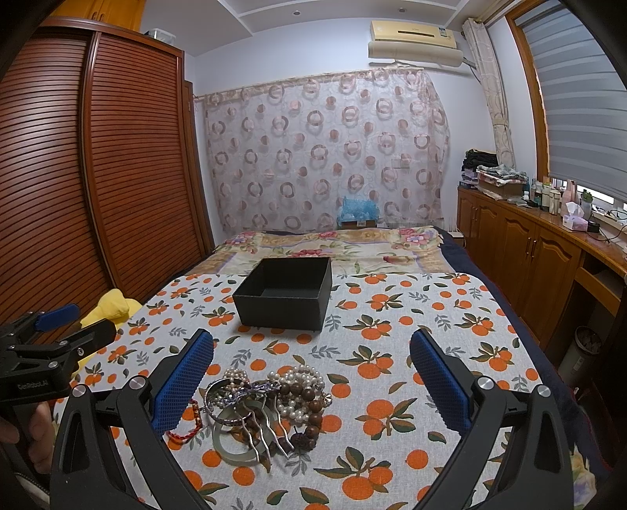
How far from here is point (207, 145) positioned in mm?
2066

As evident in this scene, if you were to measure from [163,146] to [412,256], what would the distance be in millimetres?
1465

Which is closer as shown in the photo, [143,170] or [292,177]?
[143,170]

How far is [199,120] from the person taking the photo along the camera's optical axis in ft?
6.34

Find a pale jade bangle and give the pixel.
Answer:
(235,443)

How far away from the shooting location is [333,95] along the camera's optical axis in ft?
5.78

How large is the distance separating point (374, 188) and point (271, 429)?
2.16 m

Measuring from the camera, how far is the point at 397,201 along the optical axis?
2.06m

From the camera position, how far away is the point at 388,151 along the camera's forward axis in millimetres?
1905

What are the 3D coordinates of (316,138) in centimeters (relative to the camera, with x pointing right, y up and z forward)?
(3.3, 112.8, 195.5)

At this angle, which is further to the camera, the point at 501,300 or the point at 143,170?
the point at 143,170

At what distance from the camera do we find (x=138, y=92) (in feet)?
2.37

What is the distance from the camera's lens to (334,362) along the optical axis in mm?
278

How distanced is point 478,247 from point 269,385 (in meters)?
2.03

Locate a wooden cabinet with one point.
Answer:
(541, 255)

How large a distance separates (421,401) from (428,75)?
2.48 metres

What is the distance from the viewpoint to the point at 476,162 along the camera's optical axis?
157.0 centimetres

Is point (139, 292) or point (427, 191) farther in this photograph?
point (427, 191)

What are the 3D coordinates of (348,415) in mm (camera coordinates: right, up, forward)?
(37, -152, 208)
